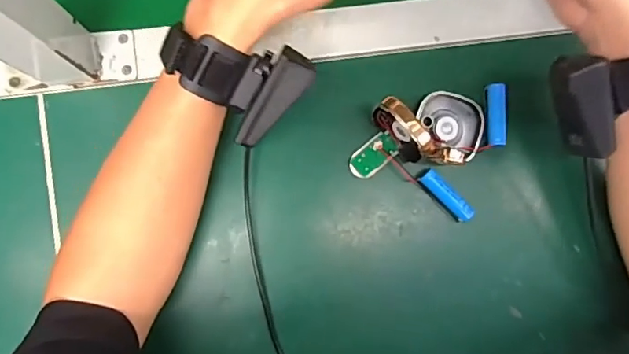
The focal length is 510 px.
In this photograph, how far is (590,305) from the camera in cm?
41.8

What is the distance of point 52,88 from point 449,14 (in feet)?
1.045

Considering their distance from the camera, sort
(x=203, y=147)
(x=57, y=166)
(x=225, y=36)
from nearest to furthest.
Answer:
(x=225, y=36), (x=203, y=147), (x=57, y=166)

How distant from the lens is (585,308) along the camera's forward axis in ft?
1.372

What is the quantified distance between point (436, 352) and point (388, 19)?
0.271m

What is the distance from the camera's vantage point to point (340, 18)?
41.5 cm

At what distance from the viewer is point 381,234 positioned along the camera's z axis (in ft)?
1.349

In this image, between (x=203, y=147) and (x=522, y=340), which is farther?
(x=522, y=340)

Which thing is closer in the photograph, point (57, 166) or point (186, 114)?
point (186, 114)

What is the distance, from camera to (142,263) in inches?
12.57

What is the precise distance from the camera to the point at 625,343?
1.363 ft

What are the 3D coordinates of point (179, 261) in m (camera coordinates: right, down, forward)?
(-0.093, 0.058, 0.352)

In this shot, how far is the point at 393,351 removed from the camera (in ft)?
1.318

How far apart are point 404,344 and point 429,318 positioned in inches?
1.14

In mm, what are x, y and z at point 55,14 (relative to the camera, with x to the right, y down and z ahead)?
(-172, -108, 341)

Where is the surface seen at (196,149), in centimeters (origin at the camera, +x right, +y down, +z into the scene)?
(-7.4, -1.8, 32.2)

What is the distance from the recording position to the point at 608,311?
418 mm

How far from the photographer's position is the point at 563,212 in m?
0.422

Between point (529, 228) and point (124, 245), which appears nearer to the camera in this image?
point (124, 245)

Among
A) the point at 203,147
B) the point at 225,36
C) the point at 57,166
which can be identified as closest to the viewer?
the point at 225,36

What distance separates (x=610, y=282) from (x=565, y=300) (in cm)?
3.9

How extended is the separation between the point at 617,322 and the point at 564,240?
7.8 cm

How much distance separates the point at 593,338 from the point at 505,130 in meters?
0.184
